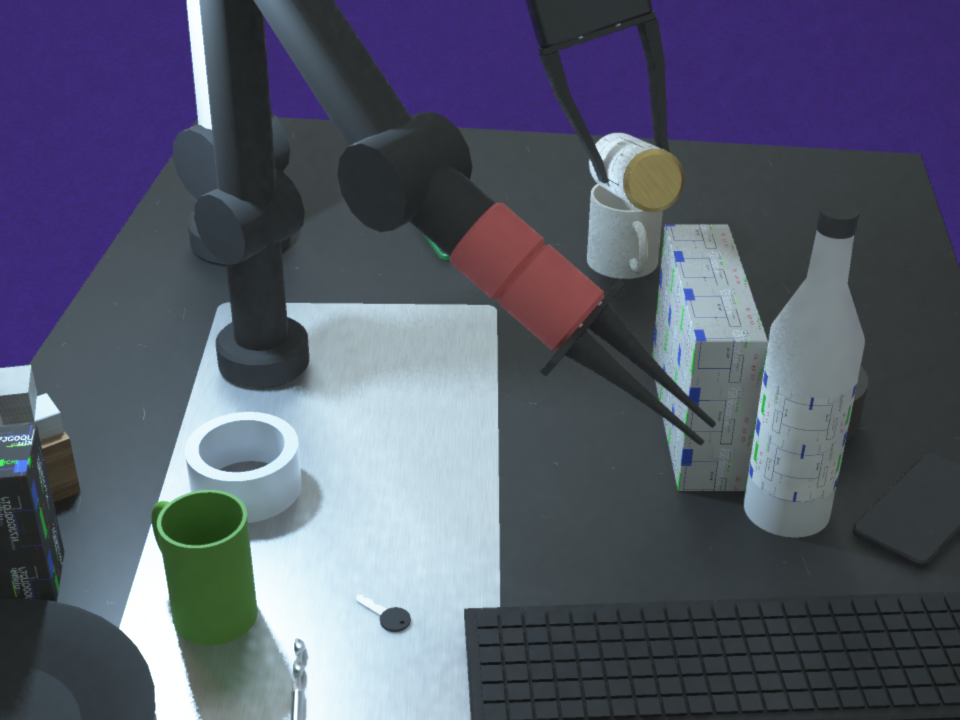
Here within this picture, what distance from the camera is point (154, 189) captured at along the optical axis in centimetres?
172.4

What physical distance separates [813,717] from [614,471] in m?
0.327

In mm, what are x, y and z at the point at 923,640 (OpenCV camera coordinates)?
(346, 219, 1069)

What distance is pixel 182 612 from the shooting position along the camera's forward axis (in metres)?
1.068

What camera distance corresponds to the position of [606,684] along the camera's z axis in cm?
103.3

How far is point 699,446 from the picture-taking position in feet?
3.983

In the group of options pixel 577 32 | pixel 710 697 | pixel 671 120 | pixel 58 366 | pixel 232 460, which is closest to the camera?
pixel 710 697

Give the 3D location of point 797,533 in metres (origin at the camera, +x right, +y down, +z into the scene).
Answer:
(0.276, 0.151, 1.191)

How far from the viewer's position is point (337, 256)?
1.589m

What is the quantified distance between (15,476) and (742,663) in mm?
571

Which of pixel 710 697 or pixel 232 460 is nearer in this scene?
pixel 710 697

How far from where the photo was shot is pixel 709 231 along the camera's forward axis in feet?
4.289

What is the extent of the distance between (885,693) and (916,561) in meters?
0.170

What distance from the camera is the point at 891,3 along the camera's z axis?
443.9 cm

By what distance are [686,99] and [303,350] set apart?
262.8 centimetres

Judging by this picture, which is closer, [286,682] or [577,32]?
[286,682]

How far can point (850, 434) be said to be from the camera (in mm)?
1307
